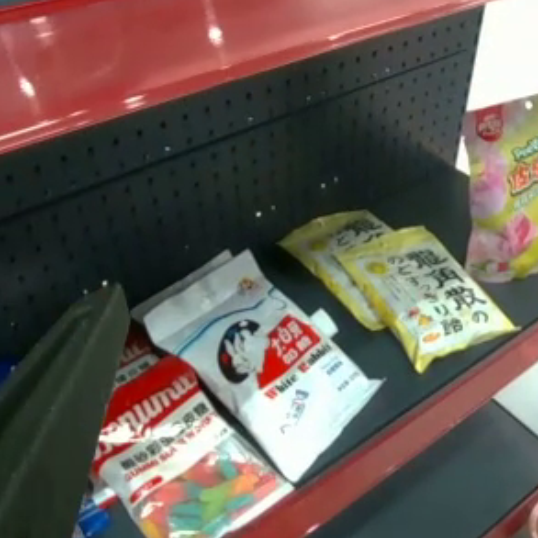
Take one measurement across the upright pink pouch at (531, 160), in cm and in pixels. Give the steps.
True size ≈ 19.9 cm
Endpoints: (530, 95), (535, 273)
Size in the image = √((535 − 530)² + (273 − 95)²) = 178 px
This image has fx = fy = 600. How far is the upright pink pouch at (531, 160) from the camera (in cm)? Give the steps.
Distance = focal length × true size ÷ size in the image = 600 × 19.9 ÷ 178 = 67.1 cm
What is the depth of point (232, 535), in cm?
49.3
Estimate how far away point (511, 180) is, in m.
0.634
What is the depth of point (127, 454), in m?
0.505
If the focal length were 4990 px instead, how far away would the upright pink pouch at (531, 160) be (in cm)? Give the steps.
Distance = focal length × true size ÷ size in the image = 4990 × 19.9 ÷ 178 = 557.9 cm
